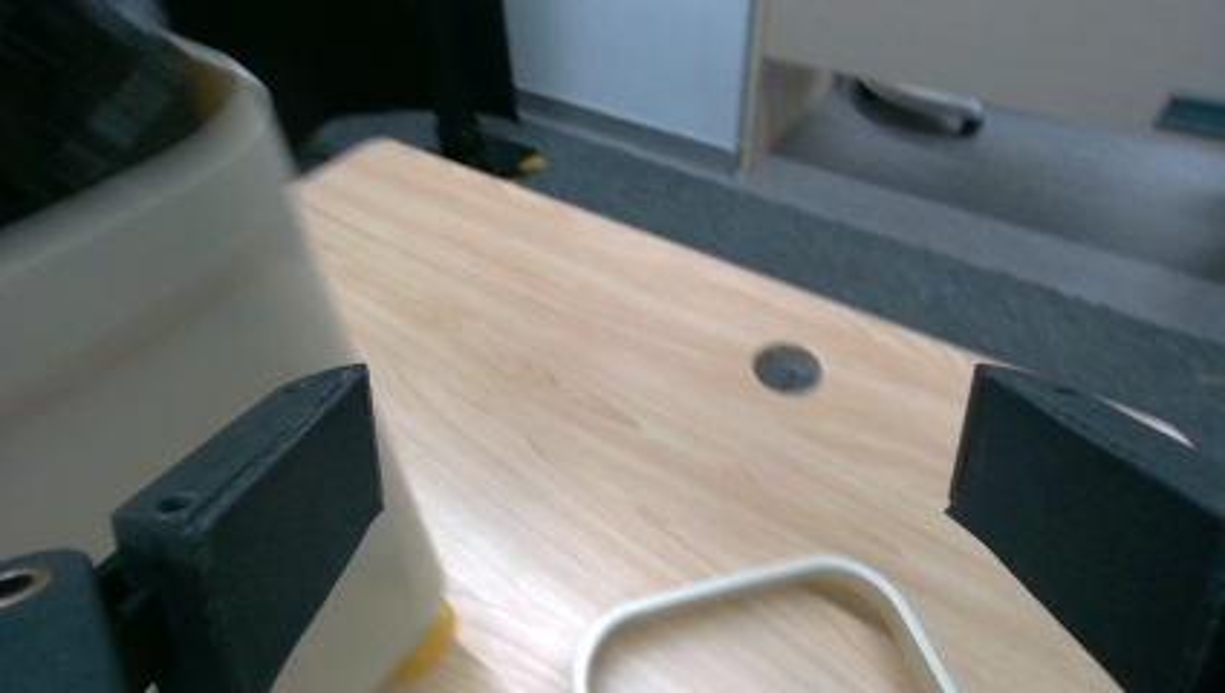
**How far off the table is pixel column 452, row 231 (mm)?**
0 millimeters

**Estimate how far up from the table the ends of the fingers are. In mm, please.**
267 millimeters

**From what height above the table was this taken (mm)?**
354 millimeters

